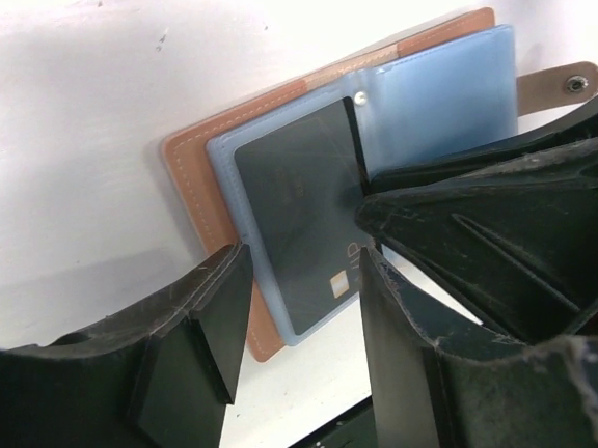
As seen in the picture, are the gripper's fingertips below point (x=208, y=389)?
no
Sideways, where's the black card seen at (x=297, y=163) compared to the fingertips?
0.3 centimetres to the left
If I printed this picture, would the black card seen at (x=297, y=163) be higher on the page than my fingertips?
yes
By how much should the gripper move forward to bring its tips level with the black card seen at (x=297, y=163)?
3.5 centimetres
